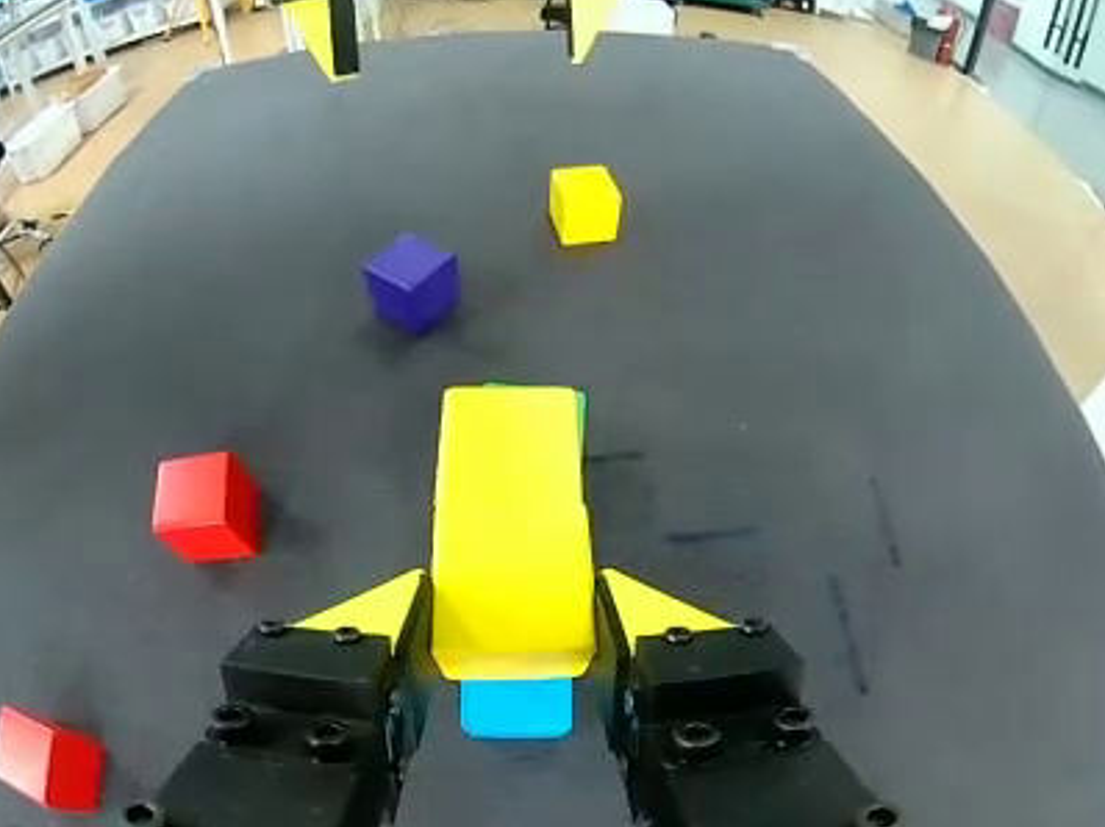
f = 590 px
The horizontal direction the yellow cube at pixel (581,192) must move in the image to reach the small red cube at pixel (204,503) is left.
Toward the yellow cube at pixel (581,192), the small red cube at pixel (204,503) must move in the image in this vertical direction: up.
Since the yellow cube at pixel (581,192) won't move, the small purple cube at pixel (415,276) must go to the right in the image to meet it.
the yellow cube at pixel (581,192) is the destination; in depth from the camera, the small red cube at pixel (204,503) goes farther
The way the small red cube at pixel (204,503) must go, vertically in the frame, to land at the small purple cube at pixel (415,276) is up.
